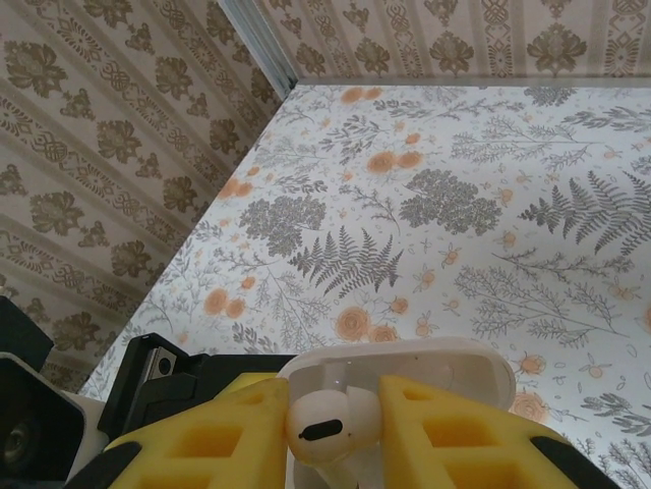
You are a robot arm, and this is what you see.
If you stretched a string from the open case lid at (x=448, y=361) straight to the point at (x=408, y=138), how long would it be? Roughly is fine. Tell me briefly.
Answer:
Around 20 in.
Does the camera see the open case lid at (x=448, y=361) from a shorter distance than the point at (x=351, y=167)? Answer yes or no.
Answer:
Yes.
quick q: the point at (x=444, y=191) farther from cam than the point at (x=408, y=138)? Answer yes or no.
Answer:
No.
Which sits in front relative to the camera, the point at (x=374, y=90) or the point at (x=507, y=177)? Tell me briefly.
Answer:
The point at (x=507, y=177) sits closer.
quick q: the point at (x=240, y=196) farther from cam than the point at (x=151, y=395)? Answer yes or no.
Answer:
Yes.
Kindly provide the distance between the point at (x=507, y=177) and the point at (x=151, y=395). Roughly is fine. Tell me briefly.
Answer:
Roughly 18 in in a straight line.
